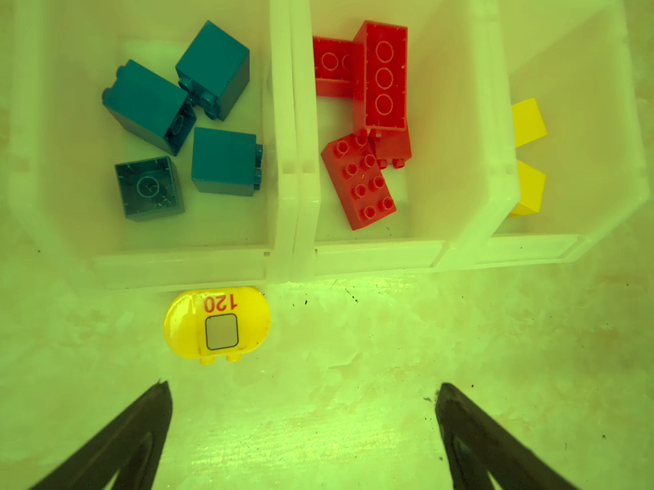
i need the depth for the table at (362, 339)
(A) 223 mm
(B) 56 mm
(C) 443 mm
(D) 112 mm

(A) 223 mm

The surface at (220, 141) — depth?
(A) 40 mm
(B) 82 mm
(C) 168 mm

(C) 168 mm

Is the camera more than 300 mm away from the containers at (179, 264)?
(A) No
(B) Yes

(A) No

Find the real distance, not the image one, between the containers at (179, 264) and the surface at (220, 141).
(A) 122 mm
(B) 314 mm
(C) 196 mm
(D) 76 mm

(D) 76 mm

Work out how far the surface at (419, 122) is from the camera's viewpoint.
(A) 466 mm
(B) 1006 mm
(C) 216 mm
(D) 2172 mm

(C) 216 mm

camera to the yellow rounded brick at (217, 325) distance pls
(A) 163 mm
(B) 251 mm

(A) 163 mm

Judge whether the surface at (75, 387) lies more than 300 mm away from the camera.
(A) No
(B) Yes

(A) No

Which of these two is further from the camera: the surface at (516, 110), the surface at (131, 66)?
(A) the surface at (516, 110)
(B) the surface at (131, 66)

(A) the surface at (516, 110)

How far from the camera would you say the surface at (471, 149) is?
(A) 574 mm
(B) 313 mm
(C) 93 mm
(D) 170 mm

(D) 170 mm

